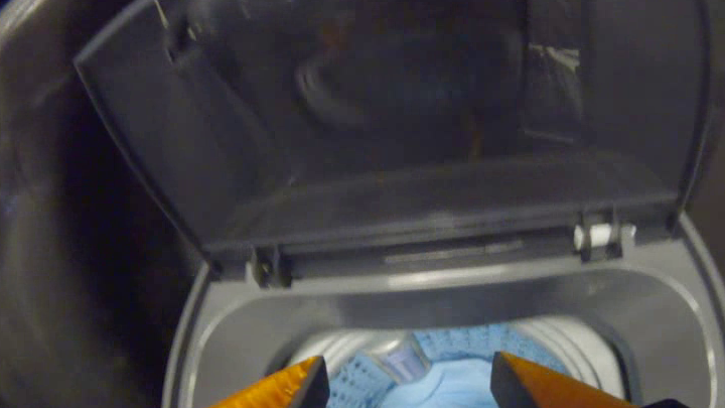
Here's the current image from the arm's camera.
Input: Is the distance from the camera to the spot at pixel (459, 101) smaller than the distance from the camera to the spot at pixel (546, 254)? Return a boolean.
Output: True
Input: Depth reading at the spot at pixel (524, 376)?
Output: Approximately 104 millimetres.
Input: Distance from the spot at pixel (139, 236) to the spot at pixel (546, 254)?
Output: Approximately 352 millimetres.
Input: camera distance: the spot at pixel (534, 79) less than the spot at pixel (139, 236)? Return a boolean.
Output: True
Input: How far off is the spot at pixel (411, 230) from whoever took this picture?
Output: Approximately 222 millimetres.
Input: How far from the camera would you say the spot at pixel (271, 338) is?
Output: Approximately 260 millimetres.
